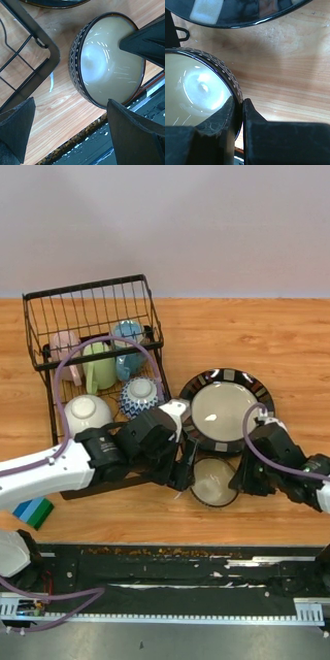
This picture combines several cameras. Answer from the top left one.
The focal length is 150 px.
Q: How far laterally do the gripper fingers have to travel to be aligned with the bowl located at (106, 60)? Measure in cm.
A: Right by 5.1 centimeters.
